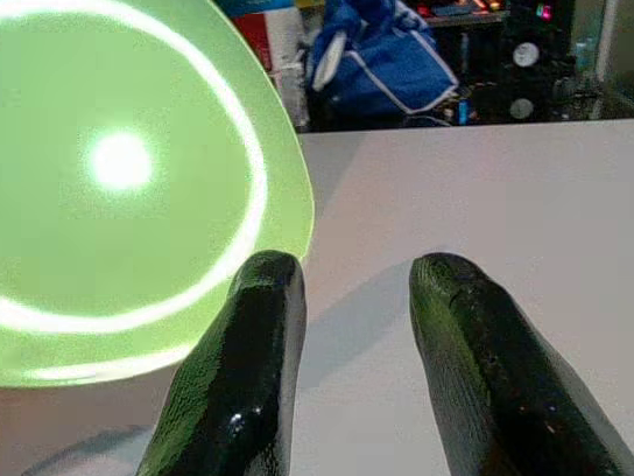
I'd like to know which is nearer the camera: point [480, 86] or point [422, 99]. Tell me briefly.
=> Measured from the camera, the closer of point [480, 86] and point [422, 99] is point [422, 99].
In this picture, how far from the camera is point [185, 19] (inches)? Tell me briefly.
=> Point [185, 19] sits 9.4in from the camera.
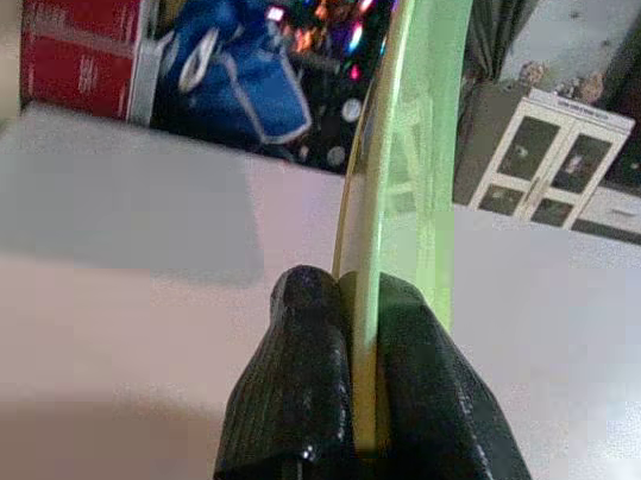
I'd like to know which is nearer the camera: point [352, 333] or point [450, 130]. Tell me briefly.
=> Measured from the camera, the closer of point [352, 333] and point [450, 130] is point [352, 333].
In this picture, how far from the camera is point [258, 95] (inches)? Tell me briefly.
=> Point [258, 95] sits 33.1in from the camera.
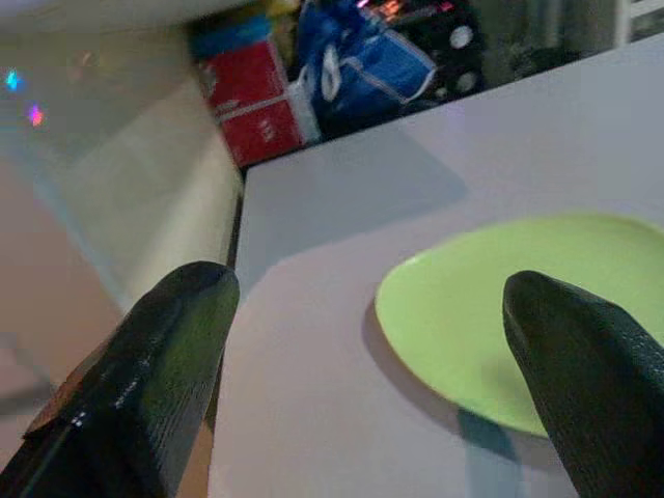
I'd like to know which is nearer the camera: point [368, 438] or point [577, 320]. Tell me briefly.
=> Measured from the camera, the closer of point [368, 438] and point [577, 320] is point [577, 320].
In this picture, how far from the camera is point [480, 63] (inches)? Tell me briefly.
=> Point [480, 63] sits 42.0in from the camera.
